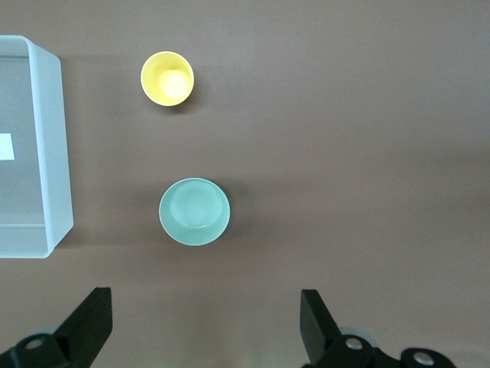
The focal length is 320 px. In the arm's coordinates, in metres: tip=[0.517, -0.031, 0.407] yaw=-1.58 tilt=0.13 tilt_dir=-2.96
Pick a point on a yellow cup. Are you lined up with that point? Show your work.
Yellow cup: at (168, 76)
Where the gripper would land: (216, 157)
Offset right in the picture ≈ -0.075 m
Offset up in the picture ≈ 0.139 m
Picture right, in the arm's axes = (cos(yaw), sin(yaw)) = (cos(-1.58), sin(-1.58)) = (-0.009, -1.000)
Picture up, in the arm's axes = (-sin(yaw), cos(yaw)) = (1.000, -0.009)
Move = offset right × picture right + offset up × picture up = -0.075 × (-0.009, -1.000) + 0.139 × (1.000, -0.009) = (0.140, 0.074) m
Goal = tip + move = (0.517, -0.031) + (0.140, 0.074) = (0.657, 0.043) m
Length of the move = √(0.140² + 0.074²) = 0.158 m
Lined up (within 0.02 m)? 0.158 ≥ 0.02, so no
